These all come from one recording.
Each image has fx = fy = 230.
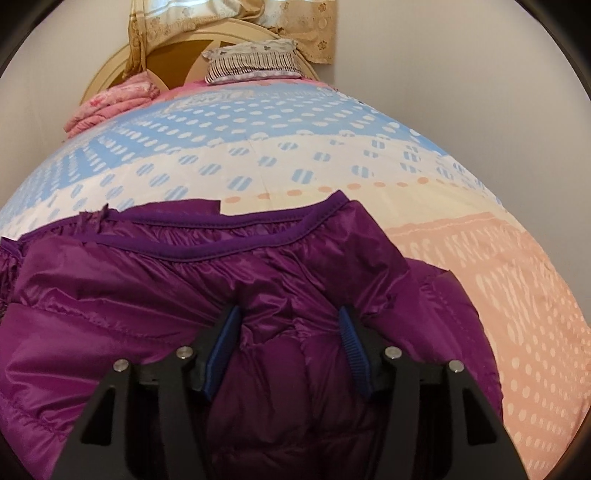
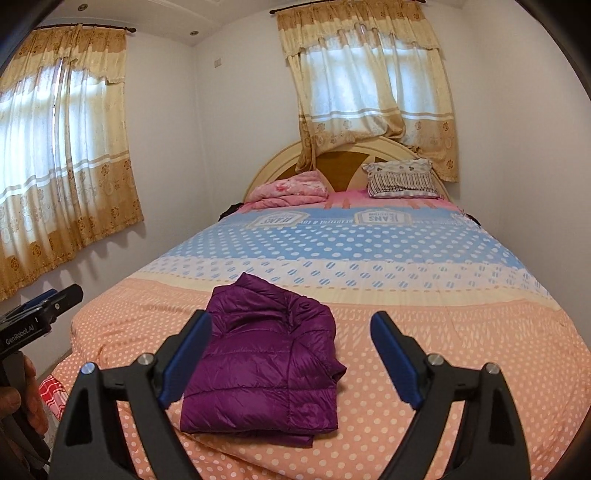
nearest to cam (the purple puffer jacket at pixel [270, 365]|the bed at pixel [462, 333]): The purple puffer jacket.
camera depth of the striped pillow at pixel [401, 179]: 1.483 m.
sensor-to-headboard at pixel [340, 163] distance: 1.782 m.
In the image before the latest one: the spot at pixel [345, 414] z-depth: 0.073 m.
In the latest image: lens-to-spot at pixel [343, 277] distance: 0.618 m.
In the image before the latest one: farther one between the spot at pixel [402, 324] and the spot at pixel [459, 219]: The spot at pixel [459, 219].
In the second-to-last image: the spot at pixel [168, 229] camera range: 0.137 m.
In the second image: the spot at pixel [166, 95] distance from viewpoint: 1.571 m.
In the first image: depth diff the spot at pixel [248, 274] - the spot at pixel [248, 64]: -0.812 m.
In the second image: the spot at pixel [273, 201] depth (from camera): 1.581 m.
